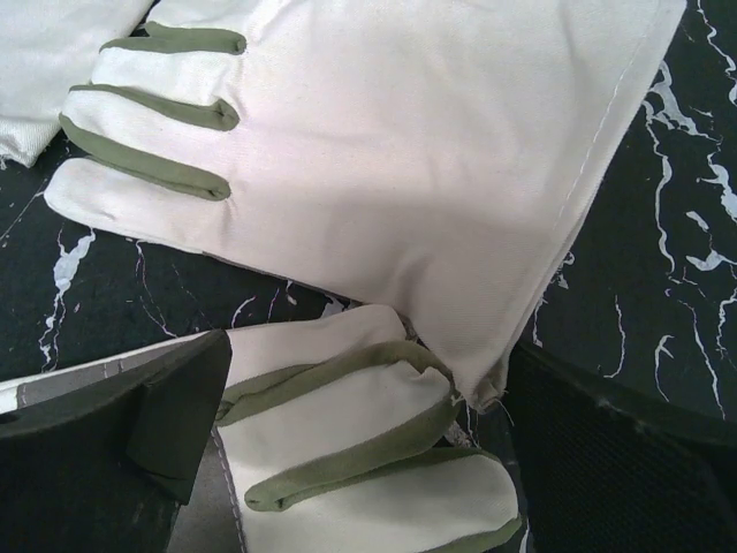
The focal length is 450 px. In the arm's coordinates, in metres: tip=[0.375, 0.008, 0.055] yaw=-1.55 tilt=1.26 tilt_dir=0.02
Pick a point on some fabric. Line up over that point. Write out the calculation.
Fabric: pixel (52, 39)
Going straight down, the gripper lands at: (363, 352)
Offset right in the picture ≈ -0.165 m
Offset up in the picture ≈ 0.167 m
Picture right, in the arm's axes = (cos(yaw), sin(yaw)) = (cos(-1.55), sin(-1.55)) = (0.021, -1.000)
Picture up, in the arm's axes = (-sin(yaw), cos(yaw)) = (1.000, 0.021)
Move = offset right · picture right + offset up · picture up = -0.165 · (0.021, -1.000) + 0.167 · (1.000, 0.021) = (0.164, 0.169) m
New position = tip + move = (0.375, 0.008) + (0.164, 0.169) = (0.539, 0.177) m
Length of the move = √(0.164² + 0.169²) = 0.235 m
Lined up before moving (within 0.02 m)? 0.235 ≥ 0.02, so no
